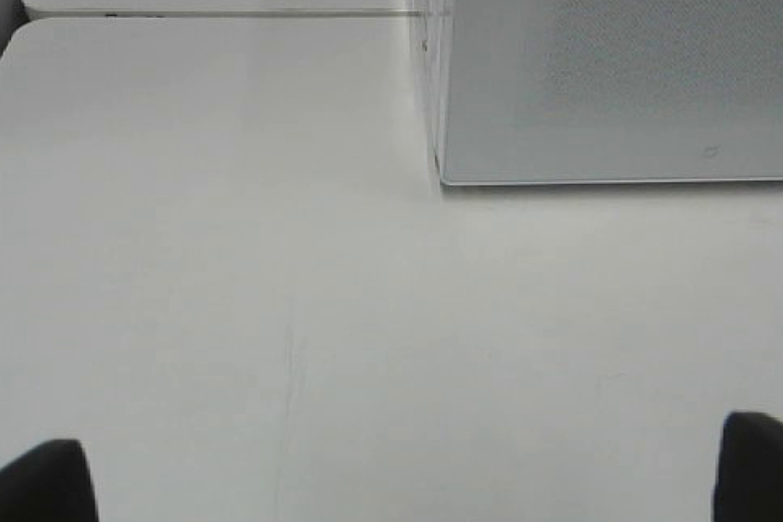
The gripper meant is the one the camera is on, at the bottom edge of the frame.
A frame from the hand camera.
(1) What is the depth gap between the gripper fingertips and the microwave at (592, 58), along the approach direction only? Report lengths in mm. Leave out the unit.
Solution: 377
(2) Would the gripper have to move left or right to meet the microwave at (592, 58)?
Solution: right
